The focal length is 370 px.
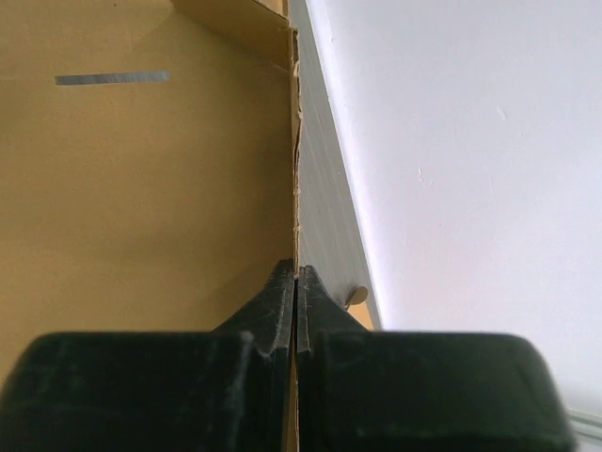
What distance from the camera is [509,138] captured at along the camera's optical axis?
0.46m

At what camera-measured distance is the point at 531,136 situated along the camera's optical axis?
0.45 meters

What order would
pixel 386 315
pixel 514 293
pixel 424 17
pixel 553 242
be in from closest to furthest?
pixel 424 17 → pixel 553 242 → pixel 514 293 → pixel 386 315

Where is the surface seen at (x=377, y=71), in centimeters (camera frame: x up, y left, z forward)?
(21.1, -10.3, 50.2)

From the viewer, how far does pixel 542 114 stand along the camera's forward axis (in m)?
0.43

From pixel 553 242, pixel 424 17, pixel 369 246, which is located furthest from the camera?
pixel 369 246

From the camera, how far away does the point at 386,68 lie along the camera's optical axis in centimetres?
49.5

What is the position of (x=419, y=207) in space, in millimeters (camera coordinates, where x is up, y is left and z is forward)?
(28, -182, 572)

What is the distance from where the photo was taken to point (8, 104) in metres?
0.16

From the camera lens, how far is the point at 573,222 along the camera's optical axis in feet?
1.54

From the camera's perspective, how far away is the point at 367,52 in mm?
498

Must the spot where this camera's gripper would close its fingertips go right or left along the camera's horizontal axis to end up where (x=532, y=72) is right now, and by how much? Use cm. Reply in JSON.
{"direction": "right", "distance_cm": 26.5}

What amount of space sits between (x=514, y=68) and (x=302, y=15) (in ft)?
0.86

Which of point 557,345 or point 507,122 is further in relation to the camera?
point 557,345

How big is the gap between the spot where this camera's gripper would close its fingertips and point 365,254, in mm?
495

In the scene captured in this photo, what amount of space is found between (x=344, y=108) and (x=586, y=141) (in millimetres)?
305

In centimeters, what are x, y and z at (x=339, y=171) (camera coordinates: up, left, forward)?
(8.0, -5.4, 54.8)

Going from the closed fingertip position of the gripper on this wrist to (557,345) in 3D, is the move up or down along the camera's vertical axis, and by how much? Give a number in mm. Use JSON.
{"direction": "down", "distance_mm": 167}

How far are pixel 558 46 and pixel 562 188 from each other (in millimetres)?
168

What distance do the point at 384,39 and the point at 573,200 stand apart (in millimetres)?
315

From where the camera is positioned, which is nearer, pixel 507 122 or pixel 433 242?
pixel 507 122

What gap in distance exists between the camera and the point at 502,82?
0.43 m

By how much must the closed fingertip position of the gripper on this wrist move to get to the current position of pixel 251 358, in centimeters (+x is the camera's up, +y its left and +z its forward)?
(0.3, 0.3, -10.8)

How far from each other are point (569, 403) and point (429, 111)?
53.3 cm

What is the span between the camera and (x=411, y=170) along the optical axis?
0.55m

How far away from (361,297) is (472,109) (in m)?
0.31

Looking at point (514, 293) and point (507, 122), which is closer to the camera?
point (507, 122)
